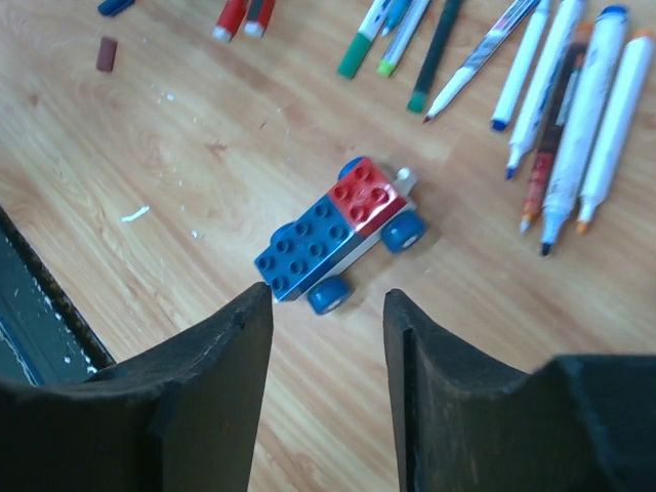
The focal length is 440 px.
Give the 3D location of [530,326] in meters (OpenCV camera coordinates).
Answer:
(0.115, 0.046, 0.245)

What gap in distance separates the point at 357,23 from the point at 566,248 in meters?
0.21

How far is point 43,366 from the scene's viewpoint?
16.92 inches

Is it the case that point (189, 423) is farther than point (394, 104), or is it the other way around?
point (394, 104)

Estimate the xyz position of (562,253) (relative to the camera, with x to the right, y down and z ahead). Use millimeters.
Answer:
(131, 4, 240)

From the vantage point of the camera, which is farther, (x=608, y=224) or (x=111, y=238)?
(x=111, y=238)

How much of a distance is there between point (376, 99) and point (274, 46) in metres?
0.10

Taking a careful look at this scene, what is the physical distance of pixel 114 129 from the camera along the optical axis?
41.4 centimetres

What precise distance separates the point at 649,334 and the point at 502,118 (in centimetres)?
14.0

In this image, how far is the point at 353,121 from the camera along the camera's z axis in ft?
1.00

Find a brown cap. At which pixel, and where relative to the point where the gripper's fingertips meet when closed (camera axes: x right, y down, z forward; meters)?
[106, 53], offset (-0.208, -0.198, 0.268)

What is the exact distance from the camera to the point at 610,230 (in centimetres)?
23.1

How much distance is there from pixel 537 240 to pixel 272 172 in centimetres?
19.0

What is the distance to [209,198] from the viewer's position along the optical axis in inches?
14.03

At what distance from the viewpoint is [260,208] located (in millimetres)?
333

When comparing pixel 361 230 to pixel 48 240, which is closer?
pixel 361 230

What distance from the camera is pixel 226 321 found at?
0.356 ft

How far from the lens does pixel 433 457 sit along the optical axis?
0.232 ft
